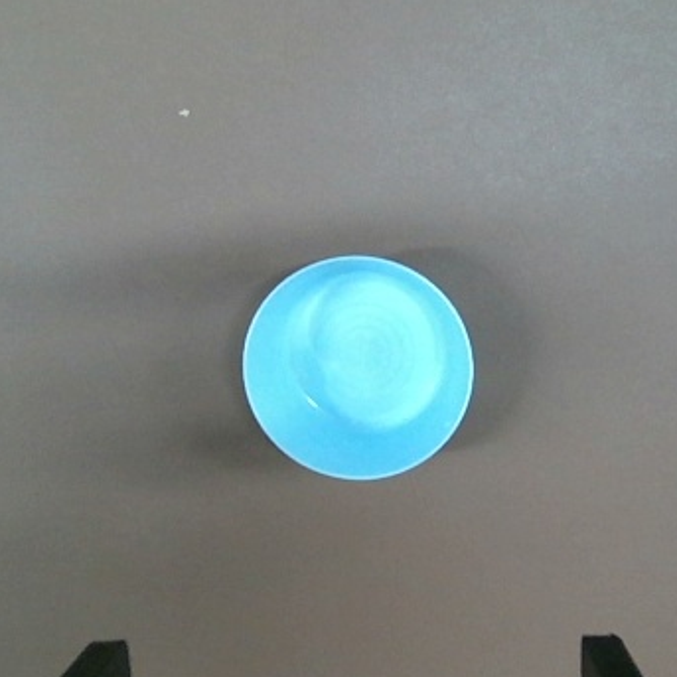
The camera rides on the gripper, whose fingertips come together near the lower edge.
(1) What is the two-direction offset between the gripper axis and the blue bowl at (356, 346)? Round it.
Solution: Left: 0.02 metres / up: 0.04 metres
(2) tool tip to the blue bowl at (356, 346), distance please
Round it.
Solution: Roughly 0.29 metres
